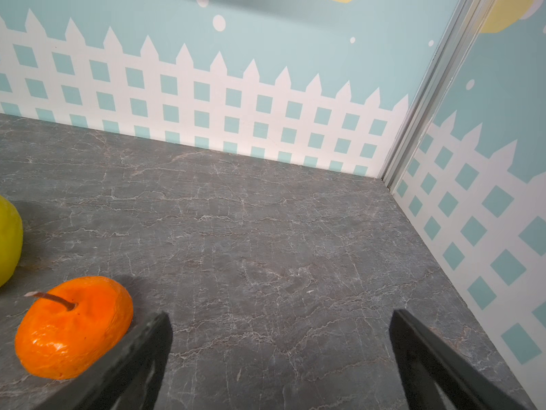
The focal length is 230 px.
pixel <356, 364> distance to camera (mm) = 205
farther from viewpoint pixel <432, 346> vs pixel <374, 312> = pixel <374, 312>
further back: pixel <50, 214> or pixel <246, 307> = pixel <50, 214>
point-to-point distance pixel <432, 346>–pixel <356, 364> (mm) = 162
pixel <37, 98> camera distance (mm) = 447
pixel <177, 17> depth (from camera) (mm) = 377
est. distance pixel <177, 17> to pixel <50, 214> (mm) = 335
